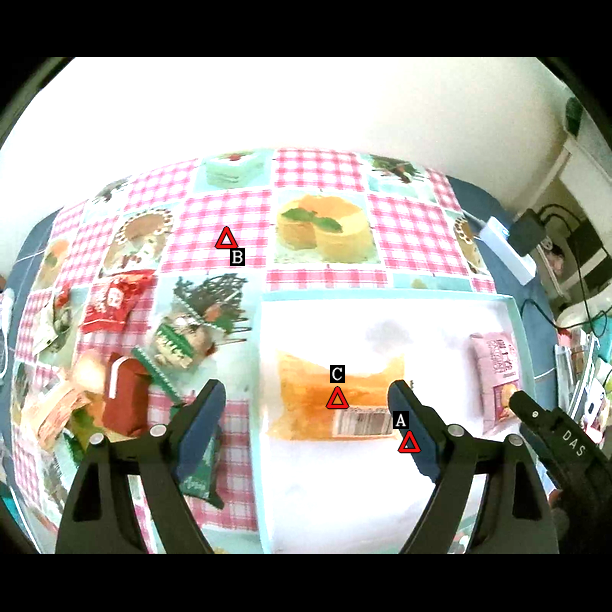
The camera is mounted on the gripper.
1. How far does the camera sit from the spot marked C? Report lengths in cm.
Maybe 14.2cm.
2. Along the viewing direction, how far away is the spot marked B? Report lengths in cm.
Somewhere near 24.3cm.
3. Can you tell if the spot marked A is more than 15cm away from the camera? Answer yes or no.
no
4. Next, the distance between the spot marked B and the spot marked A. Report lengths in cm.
About 25.3cm, straight-line.
